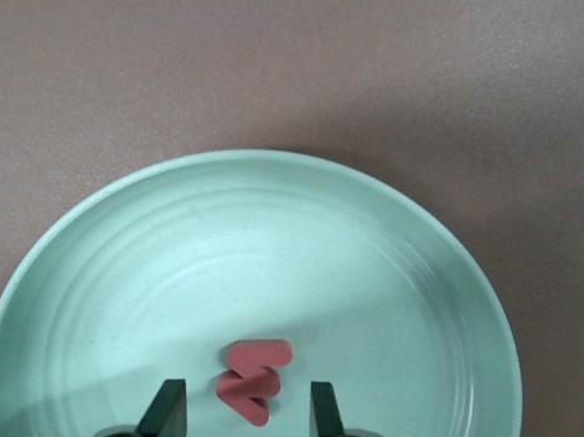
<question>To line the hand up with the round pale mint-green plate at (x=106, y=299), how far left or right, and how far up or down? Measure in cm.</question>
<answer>Relative to where the gripper currently aims, the round pale mint-green plate at (x=106, y=299) lies 5.8 cm left and 3.8 cm up.</answer>
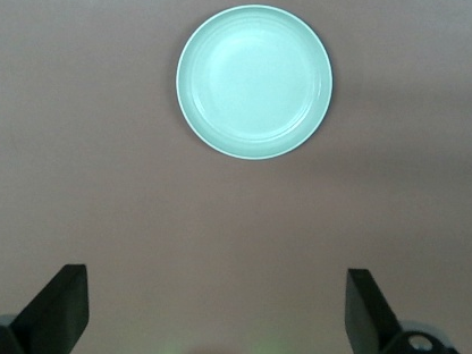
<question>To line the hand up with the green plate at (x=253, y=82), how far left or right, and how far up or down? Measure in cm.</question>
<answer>Relative to where the gripper currently aims, the green plate lies 2.1 cm right and 8.0 cm up.</answer>
